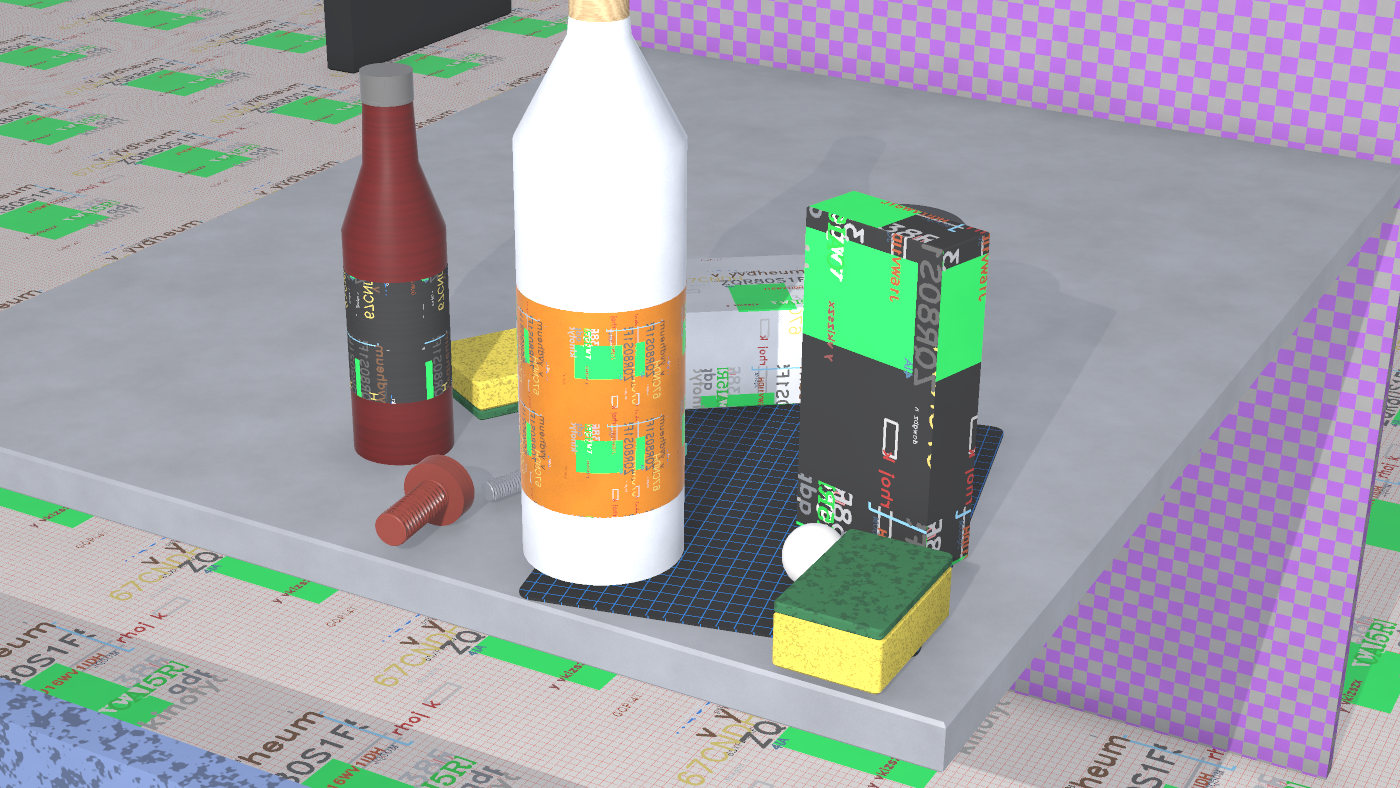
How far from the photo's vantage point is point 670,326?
1.11 meters

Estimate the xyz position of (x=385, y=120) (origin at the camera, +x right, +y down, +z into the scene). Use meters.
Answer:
(-0.175, -0.152, 1.214)

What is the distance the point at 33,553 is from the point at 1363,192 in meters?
1.50

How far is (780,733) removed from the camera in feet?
7.00

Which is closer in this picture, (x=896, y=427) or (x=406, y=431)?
(x=896, y=427)

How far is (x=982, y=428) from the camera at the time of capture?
133.6cm

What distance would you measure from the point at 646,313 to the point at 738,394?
270 mm

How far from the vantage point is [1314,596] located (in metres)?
2.01

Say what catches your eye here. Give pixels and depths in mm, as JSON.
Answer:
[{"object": "sponge", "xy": [862, 610], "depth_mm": 1055}, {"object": "bolt", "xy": [427, 499], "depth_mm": 1188}]

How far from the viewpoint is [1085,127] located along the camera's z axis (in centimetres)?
191.8

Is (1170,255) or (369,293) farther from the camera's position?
(1170,255)

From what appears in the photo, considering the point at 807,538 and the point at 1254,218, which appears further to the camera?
the point at 1254,218

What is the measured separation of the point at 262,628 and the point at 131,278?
2.702 feet

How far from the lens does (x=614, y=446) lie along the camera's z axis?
1.12m

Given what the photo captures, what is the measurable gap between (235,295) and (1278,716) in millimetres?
1097

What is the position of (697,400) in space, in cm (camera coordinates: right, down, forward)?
(-0.2, 0.4, 135.5)

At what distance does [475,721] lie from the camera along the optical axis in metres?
2.15

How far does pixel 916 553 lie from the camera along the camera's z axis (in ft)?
3.64
